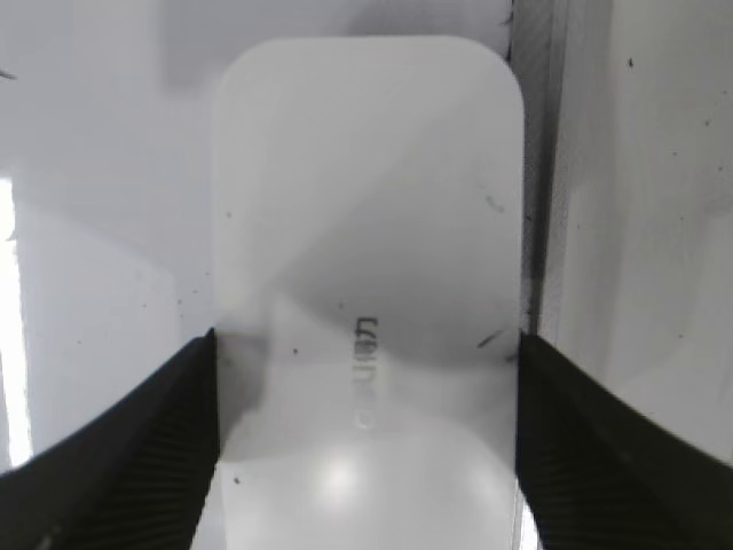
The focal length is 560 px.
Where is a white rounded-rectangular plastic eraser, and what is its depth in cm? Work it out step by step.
Position in the image: (367, 228)
Edges: (215, 293), (519, 293)
Apparent size = 519 − 215 = 304 px
Physical size ≈ 5.9 cm
Distance from the camera = focal length × physical size / apparent size = 560 × 5.9 / 304 = 10.9 cm
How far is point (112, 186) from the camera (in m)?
0.162
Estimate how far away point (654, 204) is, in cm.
16.3
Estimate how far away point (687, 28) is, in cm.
15.3
